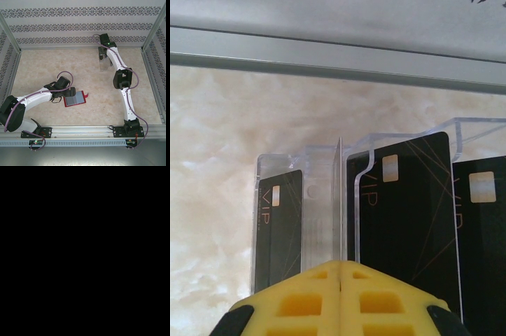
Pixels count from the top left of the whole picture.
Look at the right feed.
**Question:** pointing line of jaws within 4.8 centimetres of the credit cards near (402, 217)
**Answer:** yes

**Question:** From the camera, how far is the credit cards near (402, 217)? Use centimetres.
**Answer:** 10.7 centimetres

